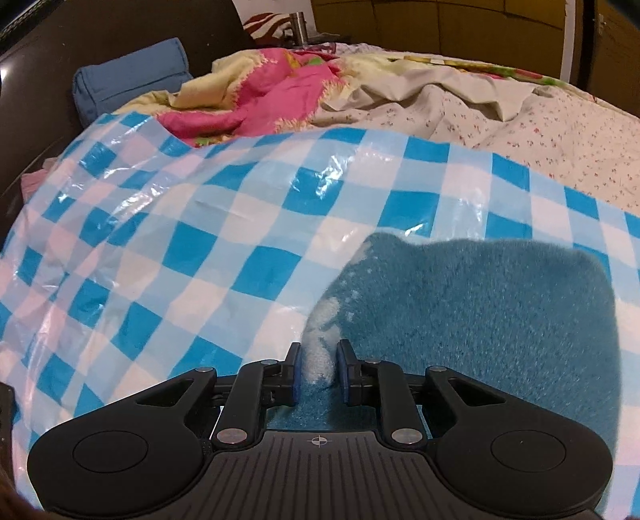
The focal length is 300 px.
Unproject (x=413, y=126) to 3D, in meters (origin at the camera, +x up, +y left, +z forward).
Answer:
(0.203, -0.124, 0.353)

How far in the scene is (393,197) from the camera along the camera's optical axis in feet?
0.996

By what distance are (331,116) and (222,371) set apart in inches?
19.06

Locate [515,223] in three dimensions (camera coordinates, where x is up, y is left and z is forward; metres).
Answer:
(0.056, -0.202, 0.261)

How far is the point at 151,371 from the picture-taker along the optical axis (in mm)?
233

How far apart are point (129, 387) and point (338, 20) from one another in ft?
7.246

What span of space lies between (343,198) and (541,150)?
30.8 cm

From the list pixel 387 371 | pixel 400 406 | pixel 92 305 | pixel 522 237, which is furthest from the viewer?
pixel 92 305

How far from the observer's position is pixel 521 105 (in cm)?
44.4

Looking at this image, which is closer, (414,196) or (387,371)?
(387,371)

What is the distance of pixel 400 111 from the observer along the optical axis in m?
0.377

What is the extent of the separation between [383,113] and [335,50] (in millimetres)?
647

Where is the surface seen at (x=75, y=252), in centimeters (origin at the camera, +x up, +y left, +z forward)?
(3.7, 37.0, 33.3)

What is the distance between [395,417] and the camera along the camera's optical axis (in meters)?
0.065

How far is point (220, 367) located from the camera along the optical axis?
0.227 meters

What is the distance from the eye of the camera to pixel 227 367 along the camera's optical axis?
22.6 cm

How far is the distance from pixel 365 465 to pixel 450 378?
0.152ft

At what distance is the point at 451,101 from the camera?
16.58 inches

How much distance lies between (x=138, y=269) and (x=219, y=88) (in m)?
0.435

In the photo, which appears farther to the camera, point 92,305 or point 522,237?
point 92,305

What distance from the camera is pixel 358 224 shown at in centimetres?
29.7

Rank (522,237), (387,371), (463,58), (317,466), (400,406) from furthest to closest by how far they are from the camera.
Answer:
(463,58) > (522,237) > (387,371) > (400,406) > (317,466)
